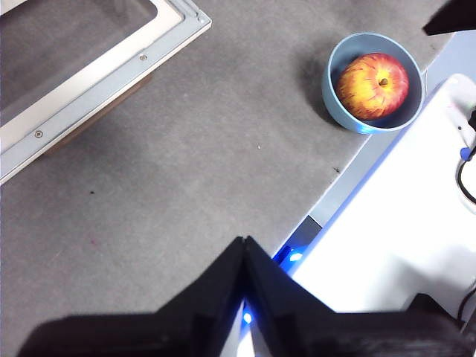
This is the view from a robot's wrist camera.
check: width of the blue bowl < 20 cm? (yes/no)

Yes

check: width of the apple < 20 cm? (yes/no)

Yes

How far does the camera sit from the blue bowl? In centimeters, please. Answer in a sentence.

It's roughly 40 cm from the lens.

